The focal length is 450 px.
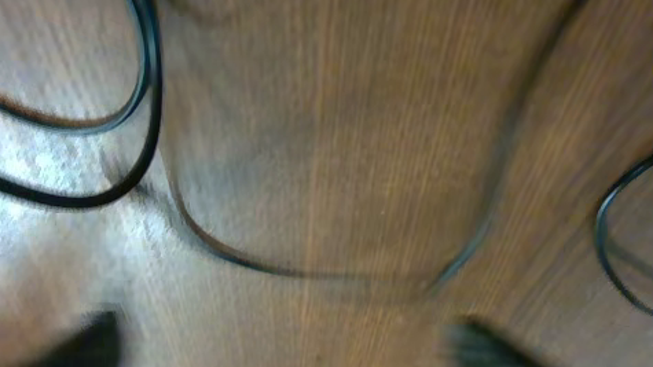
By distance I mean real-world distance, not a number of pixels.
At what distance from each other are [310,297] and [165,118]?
117 millimetres

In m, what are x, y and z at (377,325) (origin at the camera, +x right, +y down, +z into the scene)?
(0.027, 0.076, 0.242)

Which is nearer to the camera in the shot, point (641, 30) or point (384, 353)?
point (641, 30)

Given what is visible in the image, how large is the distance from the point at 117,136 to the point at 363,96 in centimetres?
9.0

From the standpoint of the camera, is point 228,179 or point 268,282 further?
point 268,282

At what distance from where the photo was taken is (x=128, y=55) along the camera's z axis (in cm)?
14.0

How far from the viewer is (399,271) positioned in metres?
0.213

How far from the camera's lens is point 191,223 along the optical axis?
19.0 centimetres

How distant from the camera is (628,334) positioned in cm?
25.3

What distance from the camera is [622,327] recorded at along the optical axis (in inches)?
9.76

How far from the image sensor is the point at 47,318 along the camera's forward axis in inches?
9.20

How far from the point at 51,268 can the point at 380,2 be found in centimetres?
19.2

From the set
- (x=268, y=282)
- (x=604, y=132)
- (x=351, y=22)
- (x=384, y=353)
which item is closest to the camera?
(x=351, y=22)

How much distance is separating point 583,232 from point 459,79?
101mm

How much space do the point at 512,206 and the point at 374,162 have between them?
6.3cm

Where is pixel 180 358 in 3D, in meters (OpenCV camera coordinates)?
(-0.087, 0.104, 0.262)

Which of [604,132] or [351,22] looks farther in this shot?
[604,132]

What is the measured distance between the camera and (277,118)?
0.157m

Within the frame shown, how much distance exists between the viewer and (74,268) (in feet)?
0.682

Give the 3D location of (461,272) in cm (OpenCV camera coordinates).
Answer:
(6.3, 4.2, 21.5)

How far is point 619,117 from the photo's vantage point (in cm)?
16.1

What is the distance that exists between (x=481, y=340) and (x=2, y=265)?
0.221 meters

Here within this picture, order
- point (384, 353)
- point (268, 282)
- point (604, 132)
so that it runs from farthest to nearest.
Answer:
point (384, 353) → point (268, 282) → point (604, 132)
